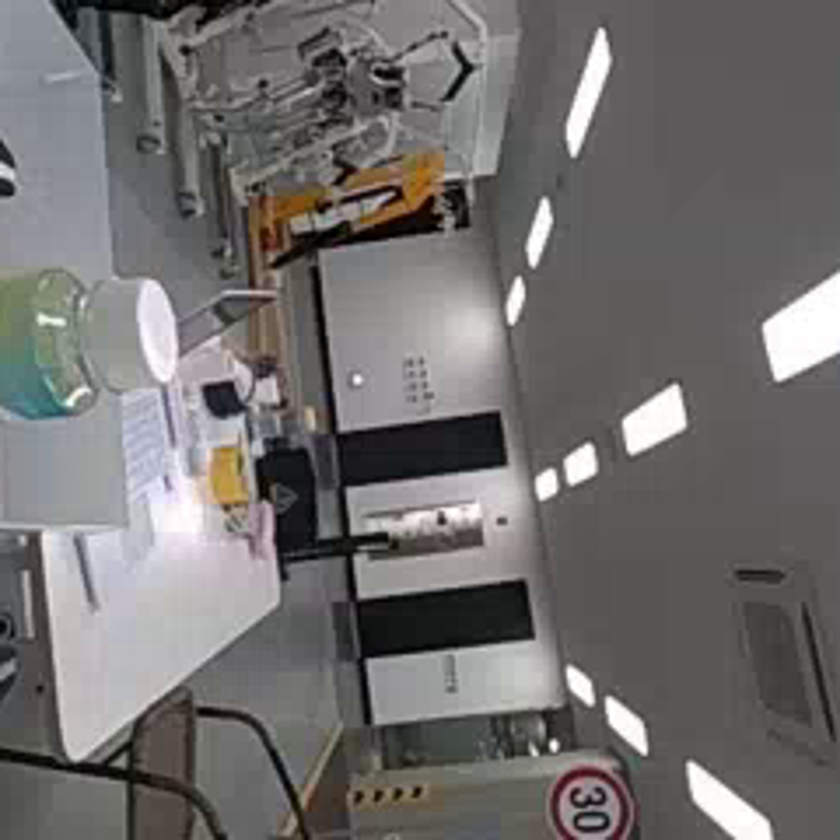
Would the white cap @ <131, 341> have to shift to the right or to the left to be centred horizontally in the shot?
right
Is the white cap @ <131, 341> less wide than 4.7 centimeters?
Yes
